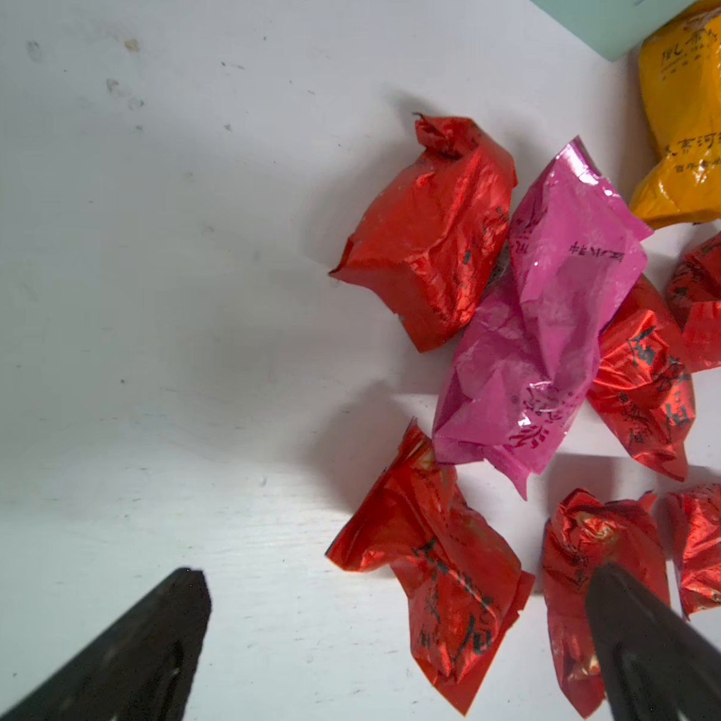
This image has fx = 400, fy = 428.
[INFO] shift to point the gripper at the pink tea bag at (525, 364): 4.4 cm to the right, then 2.0 cm up
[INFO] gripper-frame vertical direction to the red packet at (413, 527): down
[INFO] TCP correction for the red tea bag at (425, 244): 0.8 cm to the right, then 5.8 cm up
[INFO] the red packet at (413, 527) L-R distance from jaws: 0.3 cm to the right
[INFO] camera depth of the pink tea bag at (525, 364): 14.5 cm
